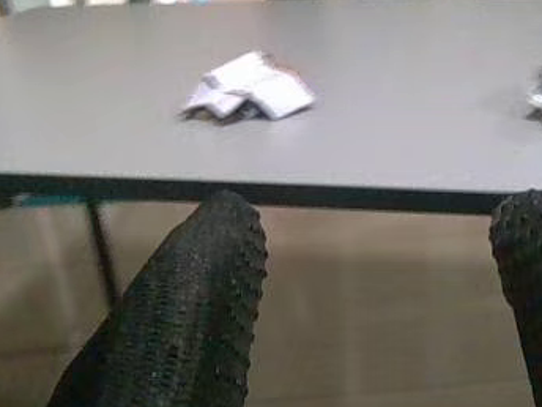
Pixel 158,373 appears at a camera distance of 6.4 cm.
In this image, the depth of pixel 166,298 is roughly 7.2 cm.
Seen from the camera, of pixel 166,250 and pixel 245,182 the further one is pixel 245,182.
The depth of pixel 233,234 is 8.8 cm.
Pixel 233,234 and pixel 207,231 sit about 0.4 cm from each other.
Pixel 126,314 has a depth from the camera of 7.1 cm.
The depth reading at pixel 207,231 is 8.5 cm.
